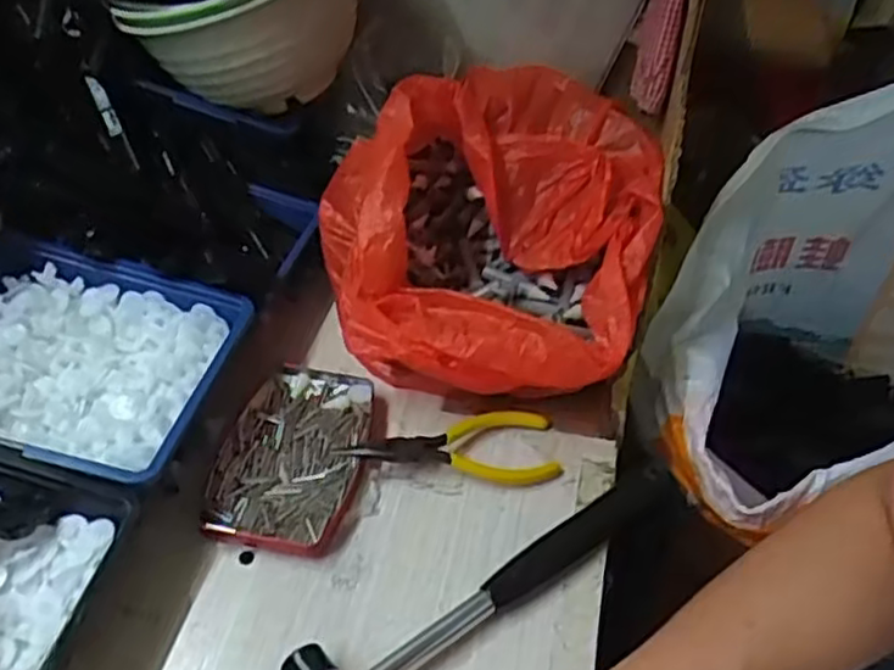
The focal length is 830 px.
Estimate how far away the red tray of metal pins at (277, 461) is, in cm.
48.2
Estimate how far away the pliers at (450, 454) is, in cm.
48.3
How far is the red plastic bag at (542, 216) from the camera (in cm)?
54.1
